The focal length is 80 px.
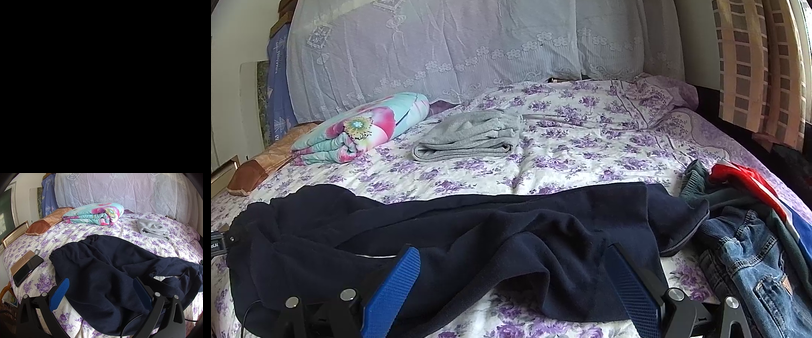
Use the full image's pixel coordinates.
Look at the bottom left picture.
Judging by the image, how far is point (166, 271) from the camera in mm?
183

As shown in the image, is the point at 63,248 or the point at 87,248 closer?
the point at 63,248

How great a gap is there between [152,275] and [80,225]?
47.9 centimetres

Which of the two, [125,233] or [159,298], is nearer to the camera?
[159,298]

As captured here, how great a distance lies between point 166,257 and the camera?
0.20 meters

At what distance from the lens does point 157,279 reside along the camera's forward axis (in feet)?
0.60

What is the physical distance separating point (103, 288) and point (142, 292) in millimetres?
73

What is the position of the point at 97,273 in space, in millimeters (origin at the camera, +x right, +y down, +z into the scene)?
(-7, 32, 144)

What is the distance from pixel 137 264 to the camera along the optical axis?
20.9cm

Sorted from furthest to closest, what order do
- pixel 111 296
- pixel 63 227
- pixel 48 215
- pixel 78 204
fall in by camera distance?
pixel 78 204, pixel 48 215, pixel 63 227, pixel 111 296

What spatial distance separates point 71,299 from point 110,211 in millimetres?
497

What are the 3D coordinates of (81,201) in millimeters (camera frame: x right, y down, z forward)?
(-233, -670, 752)

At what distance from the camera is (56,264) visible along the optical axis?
0.17 m

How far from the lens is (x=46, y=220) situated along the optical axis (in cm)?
47.7

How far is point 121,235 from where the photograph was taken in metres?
0.38

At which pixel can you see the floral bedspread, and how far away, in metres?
(37,244), 0.343 metres

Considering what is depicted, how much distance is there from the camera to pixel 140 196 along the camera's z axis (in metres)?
0.53

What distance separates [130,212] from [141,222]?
1.091 feet
